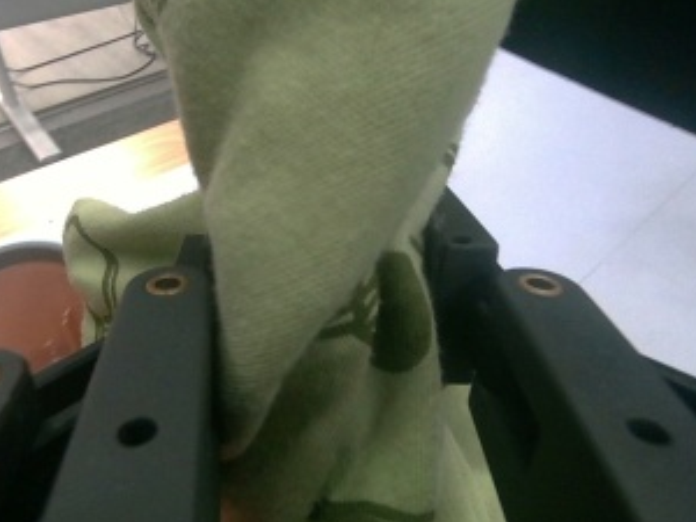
What's the camera's distance to the green cloth at (335, 212)?
[A] 6 inches [B] 3 inches

[B]

Range to the point at (342, 446)?
[A] 3 inches [B] 6 inches

[A]

Given 11 inches, is the point at (671, 258) nearer the camera than that?
[A] No [B] Yes

[A]

Check which of the point at (281, 15) and the point at (571, 240) is farther from the camera.
[A] the point at (281, 15) [B] the point at (571, 240)

[B]

Quick one: depth of the point at (634, 128)?
[A] 23 inches [B] 50 inches

[A]

Tell me if the point at (293, 458) is beyond 7 inches from the camera.
[A] No [B] Yes

[A]

